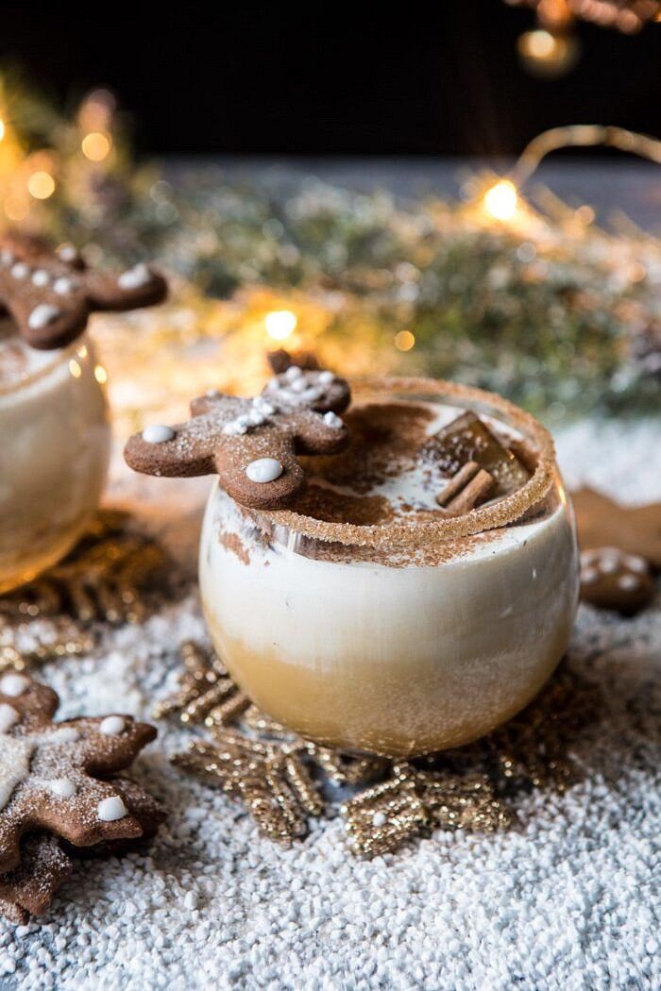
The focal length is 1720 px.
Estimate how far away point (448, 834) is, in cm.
44.6
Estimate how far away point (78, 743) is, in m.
0.45
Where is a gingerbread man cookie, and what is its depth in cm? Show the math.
Location: (251, 437)
Edges: (132, 467), (346, 408)
Size in pixels = sqrt((346 - 132)**2 + (467 - 408)**2) = 222 px
Actual size ~ 5.6 cm
Distance from the camera = focal length * actual size / size in pixels = 1720 * 5.6 / 222 = 43.4 cm
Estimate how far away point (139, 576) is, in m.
0.55
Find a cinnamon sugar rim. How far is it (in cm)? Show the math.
Location: (443, 524)
Edges: (277, 524), (544, 429)
Size in pixels = sqrt((544 - 277)**2 + (524 - 429)**2) = 283 px
Actual size ~ 7.0 cm
Distance from the camera = focal length * actual size / size in pixels = 1720 * 7.0 / 283 = 42.5 cm
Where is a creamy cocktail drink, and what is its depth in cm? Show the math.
Location: (381, 560)
Edges: (151, 429), (559, 659)
Size in pixels = sqrt((559 - 151)**2 + (659 - 429)**2) = 468 px
Actual size ~ 11.7 cm
Distance from the camera = focal length * actual size / size in pixels = 1720 * 11.7 / 468 = 43.0 cm
